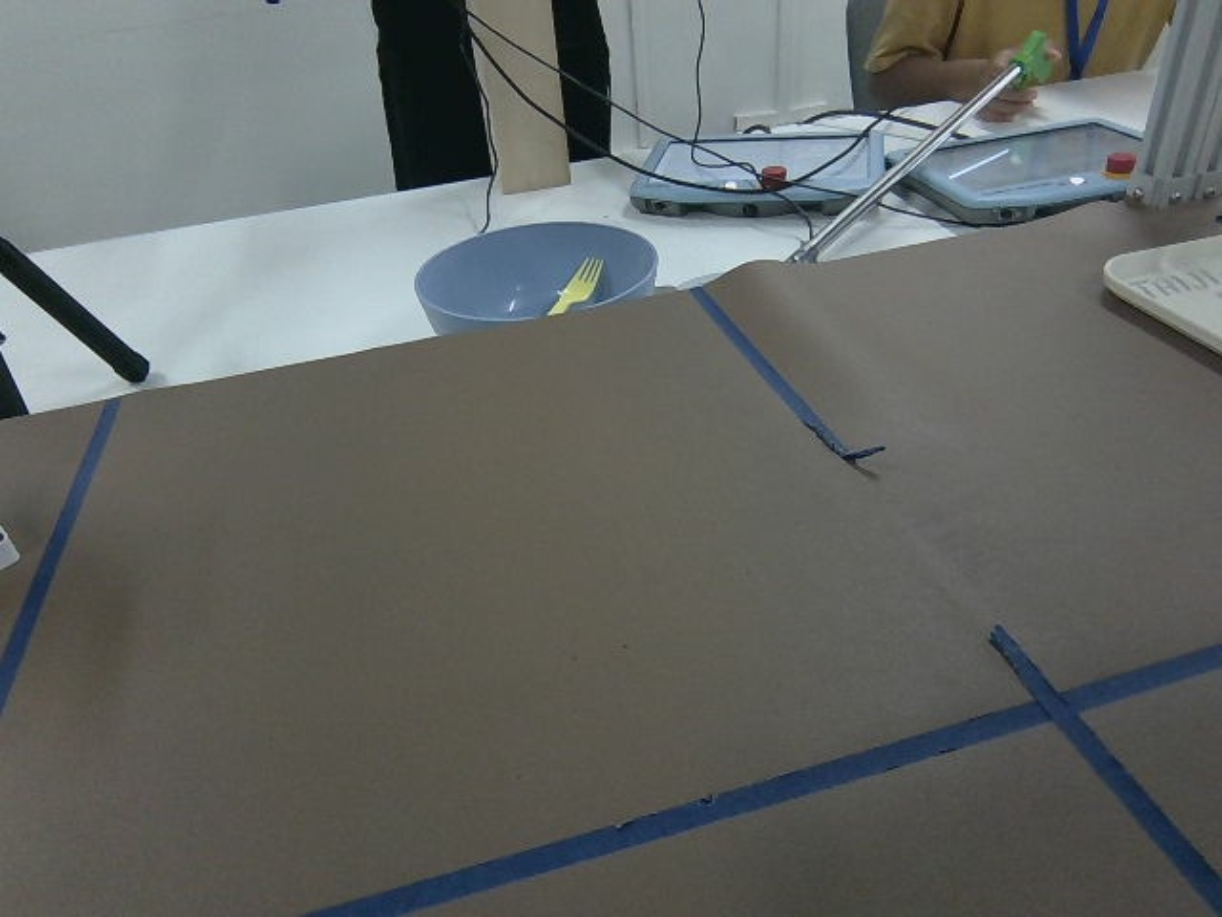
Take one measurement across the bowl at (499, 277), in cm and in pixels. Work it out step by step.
True size ~ 19.6 cm
Opposite edges: (416, 293), (654, 248)
Apparent size = sqrt((654 - 416)**2 + (293 - 248)**2) = 242 px
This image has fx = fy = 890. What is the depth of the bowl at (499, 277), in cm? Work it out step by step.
Distance from the camera = focal length * true size / apparent size = 890 * 19.6 / 242 = 72.1 cm
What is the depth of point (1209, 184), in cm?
67.5
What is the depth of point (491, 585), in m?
0.403
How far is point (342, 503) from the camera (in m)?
0.462
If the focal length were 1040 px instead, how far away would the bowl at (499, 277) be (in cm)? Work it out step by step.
Distance from the camera = focal length * true size / apparent size = 1040 * 19.6 / 242 = 84.2 cm
